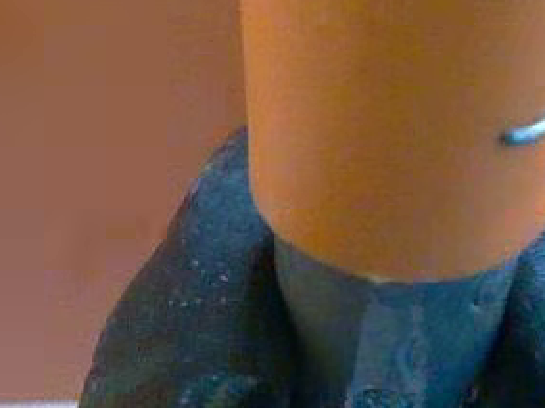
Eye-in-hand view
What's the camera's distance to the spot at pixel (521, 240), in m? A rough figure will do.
0.06 m
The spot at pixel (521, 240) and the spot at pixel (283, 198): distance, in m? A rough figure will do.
0.02 m
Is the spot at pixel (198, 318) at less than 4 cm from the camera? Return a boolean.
false
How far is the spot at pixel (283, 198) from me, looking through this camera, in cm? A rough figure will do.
6 cm
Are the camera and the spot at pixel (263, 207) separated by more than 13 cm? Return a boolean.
false
